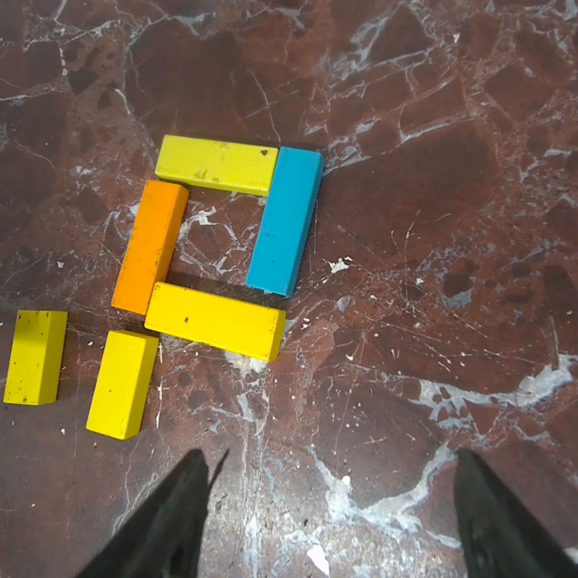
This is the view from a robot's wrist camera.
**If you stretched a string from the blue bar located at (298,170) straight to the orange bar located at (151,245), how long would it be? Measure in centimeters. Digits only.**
11.4

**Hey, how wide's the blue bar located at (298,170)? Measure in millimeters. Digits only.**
32

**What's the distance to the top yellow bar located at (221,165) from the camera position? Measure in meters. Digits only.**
0.258

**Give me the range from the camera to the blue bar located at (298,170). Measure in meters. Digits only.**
0.246

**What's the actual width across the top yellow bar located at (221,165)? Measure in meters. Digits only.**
0.032

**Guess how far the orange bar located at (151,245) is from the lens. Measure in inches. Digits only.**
10.2

